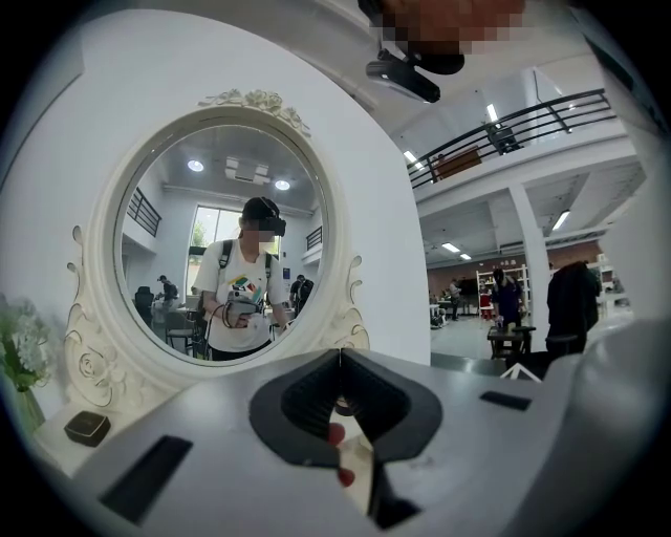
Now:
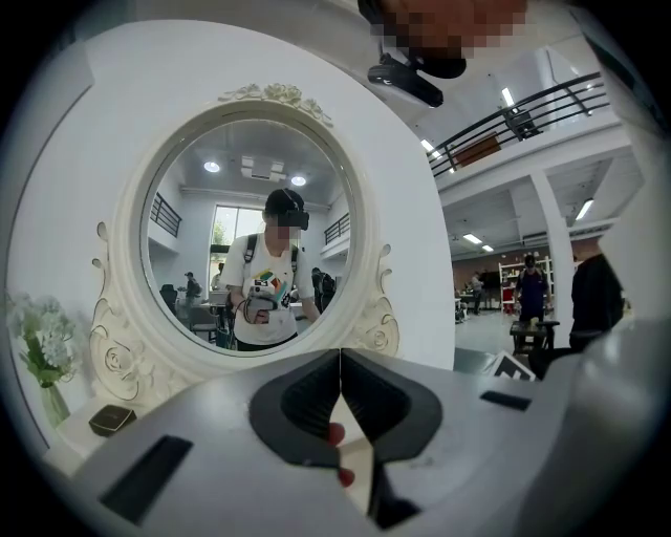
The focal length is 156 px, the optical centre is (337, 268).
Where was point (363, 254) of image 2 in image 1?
[333, 265]
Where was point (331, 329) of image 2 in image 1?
[300, 339]
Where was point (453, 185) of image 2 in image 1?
[432, 196]
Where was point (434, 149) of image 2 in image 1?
[417, 160]
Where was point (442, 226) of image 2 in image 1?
[419, 235]
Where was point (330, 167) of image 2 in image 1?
[307, 175]
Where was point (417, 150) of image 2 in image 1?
[397, 161]
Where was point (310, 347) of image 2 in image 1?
[282, 355]
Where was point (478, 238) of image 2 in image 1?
[456, 247]
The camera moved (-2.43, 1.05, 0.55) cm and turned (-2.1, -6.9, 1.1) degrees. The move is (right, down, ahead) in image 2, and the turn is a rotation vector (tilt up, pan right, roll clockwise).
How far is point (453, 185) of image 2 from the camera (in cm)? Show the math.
In image 1: (432, 196)
Lens distortion: too large to triangulate
Depth ≈ 209.3 cm
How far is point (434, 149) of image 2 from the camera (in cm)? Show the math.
In image 1: (417, 160)
Lens distortion: too large to triangulate
Depth ≈ 239.5 cm
